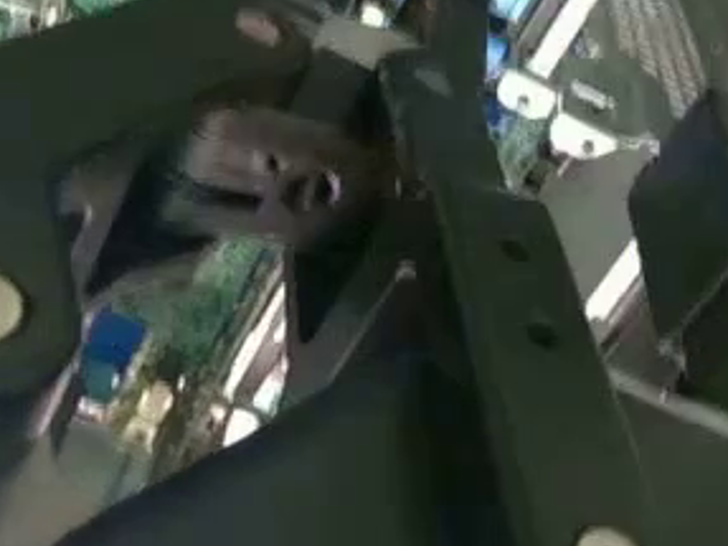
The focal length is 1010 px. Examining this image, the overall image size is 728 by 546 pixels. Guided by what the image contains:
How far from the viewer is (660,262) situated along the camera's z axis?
0.14 m

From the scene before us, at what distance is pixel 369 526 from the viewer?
6.9cm

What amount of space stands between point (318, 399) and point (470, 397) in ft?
0.04

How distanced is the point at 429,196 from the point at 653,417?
0.089 ft

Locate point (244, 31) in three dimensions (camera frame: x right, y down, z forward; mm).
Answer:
(-12, -25, 105)

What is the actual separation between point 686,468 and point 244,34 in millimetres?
60

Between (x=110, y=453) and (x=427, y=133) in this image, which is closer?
(x=427, y=133)

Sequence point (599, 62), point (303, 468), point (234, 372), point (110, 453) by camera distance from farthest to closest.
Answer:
point (110, 453)
point (234, 372)
point (599, 62)
point (303, 468)

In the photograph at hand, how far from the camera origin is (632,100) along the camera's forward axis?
23.3 cm

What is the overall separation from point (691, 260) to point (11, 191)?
0.282 ft

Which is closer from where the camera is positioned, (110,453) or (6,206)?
(6,206)

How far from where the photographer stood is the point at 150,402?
1.491 feet

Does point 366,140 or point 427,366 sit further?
point 366,140

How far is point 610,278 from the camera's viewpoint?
9.17 inches

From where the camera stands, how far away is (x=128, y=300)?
0.46 m

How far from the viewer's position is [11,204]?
75 mm

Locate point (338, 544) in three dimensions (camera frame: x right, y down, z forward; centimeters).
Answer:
(-0.1, 1.7, 6.8)

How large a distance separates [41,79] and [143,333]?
1.262ft

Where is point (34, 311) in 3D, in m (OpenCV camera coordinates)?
(-0.021, 0.002, 0.069)

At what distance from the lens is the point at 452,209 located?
0.09 meters

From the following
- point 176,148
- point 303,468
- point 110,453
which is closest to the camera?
point 303,468

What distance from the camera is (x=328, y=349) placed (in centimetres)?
10.4

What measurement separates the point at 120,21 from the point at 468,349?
0.05m
